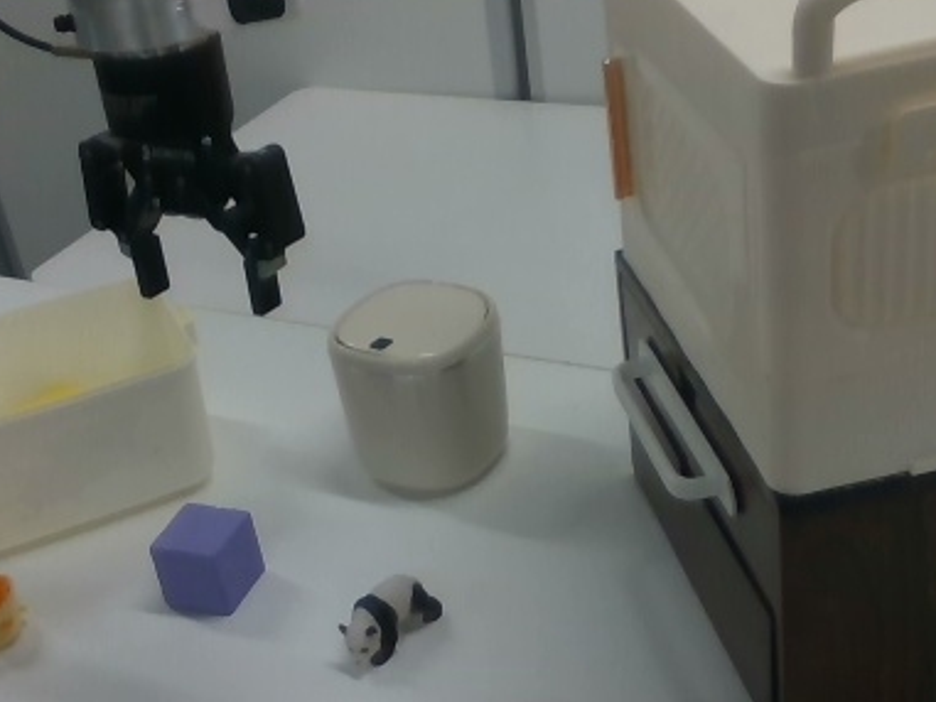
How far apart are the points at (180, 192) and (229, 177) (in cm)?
3.1
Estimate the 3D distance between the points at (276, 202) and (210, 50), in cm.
9.4
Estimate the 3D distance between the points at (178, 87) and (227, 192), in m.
0.07
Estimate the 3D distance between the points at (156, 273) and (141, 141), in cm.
12.1
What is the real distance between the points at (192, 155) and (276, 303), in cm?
10.1
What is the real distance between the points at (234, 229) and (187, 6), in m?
0.13
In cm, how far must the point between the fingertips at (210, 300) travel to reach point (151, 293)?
4.3
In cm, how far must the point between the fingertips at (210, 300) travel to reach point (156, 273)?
4.5
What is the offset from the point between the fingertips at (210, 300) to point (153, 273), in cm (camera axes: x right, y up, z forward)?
-3.9, 1.9, 1.3
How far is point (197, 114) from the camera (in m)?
0.86
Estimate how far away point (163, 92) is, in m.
0.84
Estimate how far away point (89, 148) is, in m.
0.92
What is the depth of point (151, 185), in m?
0.90
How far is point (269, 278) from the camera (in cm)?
90.2
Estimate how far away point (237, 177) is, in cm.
89.2
